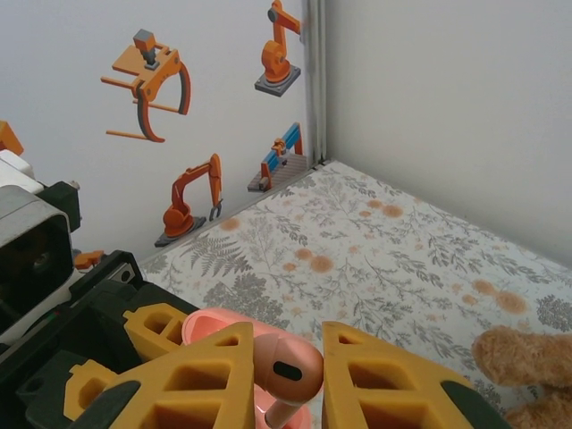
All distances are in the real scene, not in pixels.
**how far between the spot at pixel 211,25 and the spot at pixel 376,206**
46.6 cm.

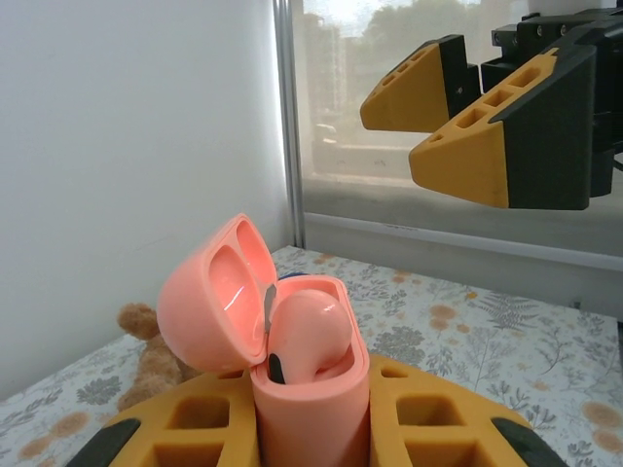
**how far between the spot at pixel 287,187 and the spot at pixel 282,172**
4.0 cm.

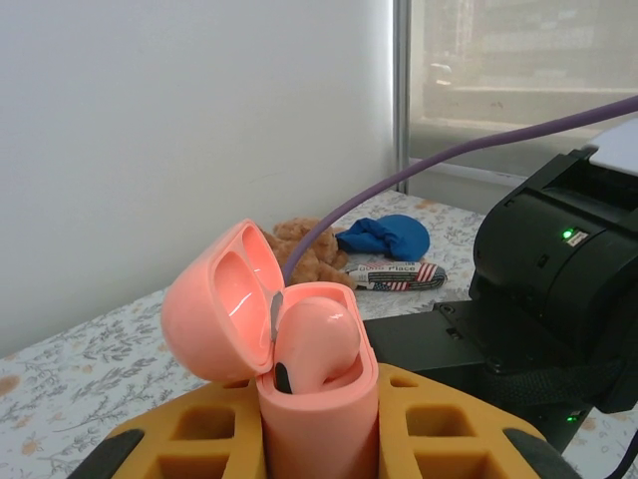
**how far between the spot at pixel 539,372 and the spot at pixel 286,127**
74.8 cm.

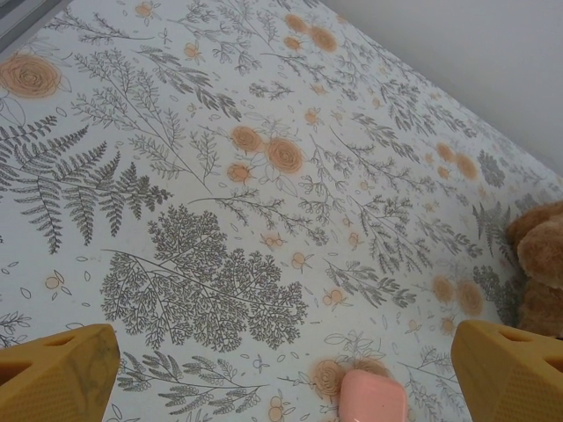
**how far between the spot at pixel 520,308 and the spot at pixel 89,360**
45.4 cm.

